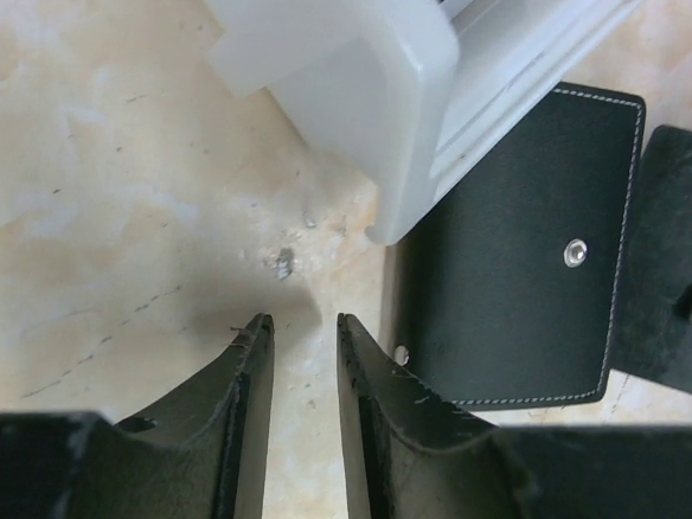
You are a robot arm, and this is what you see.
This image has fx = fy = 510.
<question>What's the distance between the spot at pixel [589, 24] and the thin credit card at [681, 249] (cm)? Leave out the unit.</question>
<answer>8.8</answer>
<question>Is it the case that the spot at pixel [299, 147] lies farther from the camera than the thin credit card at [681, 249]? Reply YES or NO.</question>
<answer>NO</answer>
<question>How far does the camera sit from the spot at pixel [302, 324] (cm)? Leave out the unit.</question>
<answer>15.7</answer>
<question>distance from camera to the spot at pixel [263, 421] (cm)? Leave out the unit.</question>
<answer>12.4</answer>
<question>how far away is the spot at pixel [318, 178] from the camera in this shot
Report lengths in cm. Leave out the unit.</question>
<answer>15.2</answer>
